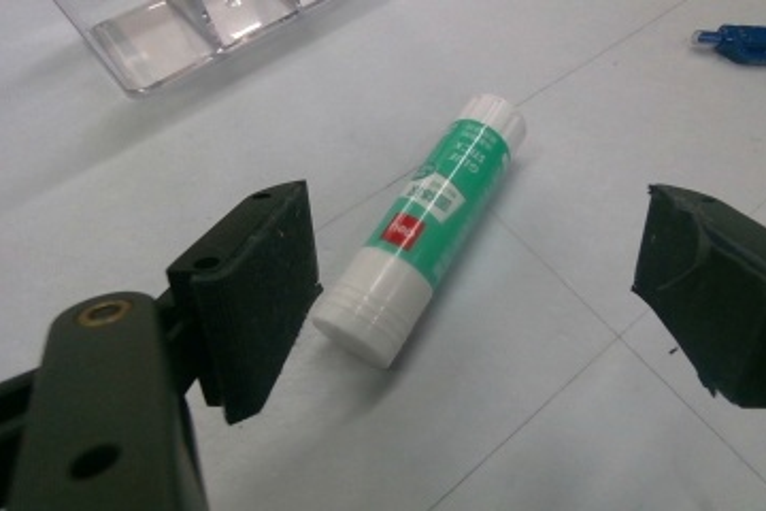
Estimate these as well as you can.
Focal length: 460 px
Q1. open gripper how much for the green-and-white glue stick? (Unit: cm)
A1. 2.5cm.

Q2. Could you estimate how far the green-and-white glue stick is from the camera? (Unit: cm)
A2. 12.5cm.

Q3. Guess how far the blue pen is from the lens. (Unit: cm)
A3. 19.7cm.

